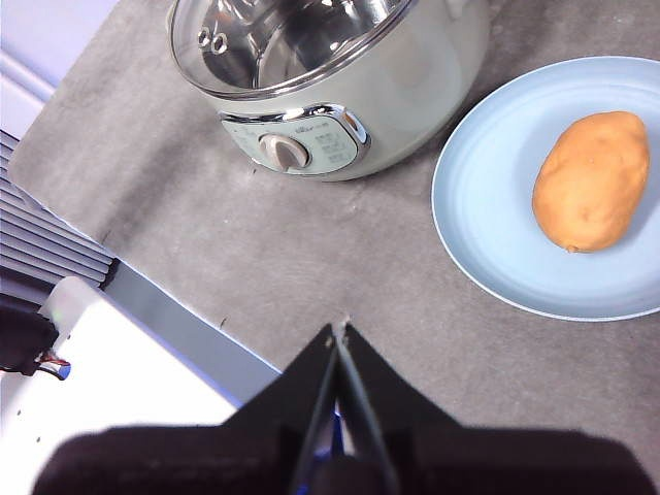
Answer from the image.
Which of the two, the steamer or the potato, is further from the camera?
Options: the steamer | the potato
the steamer
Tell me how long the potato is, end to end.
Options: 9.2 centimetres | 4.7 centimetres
9.2 centimetres
